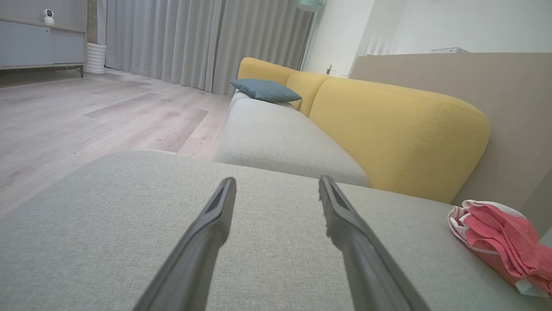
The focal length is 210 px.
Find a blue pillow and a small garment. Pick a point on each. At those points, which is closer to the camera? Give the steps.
Blue pillow: at (264, 89), depth ≈ 171.8 cm
Small garment: at (500, 242), depth ≈ 32.2 cm
Compare the depths: 32.2 < 171.8
Closer: small garment
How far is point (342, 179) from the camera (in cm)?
73.7
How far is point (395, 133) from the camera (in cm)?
76.6
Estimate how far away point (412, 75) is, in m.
1.138
